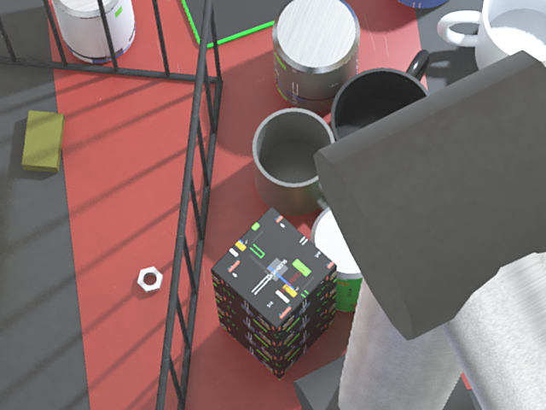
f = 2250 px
> Tell me the distance from the camera to the can near (315,51). Give it in cm. Round it.
189
> What distance is the nut near (153,287) from the camera at in cm? Round it.
194
> Range to the mug near (506,26) in cm? Round it.
201
> Between the can near (315,51) and the mug near (506,26), how far is it in cm? Round it.
21
> Which sits further from the lens, the box near (275,292) or the spot at pixel (400,166)?
box near (275,292)
> Which would the camera see as farther away: the spot at pixel (461,395) or the spot at pixel (523,286)?
spot at pixel (461,395)
> The spot at pixel (49,282) is how far from the camera in cm? Round it.
196
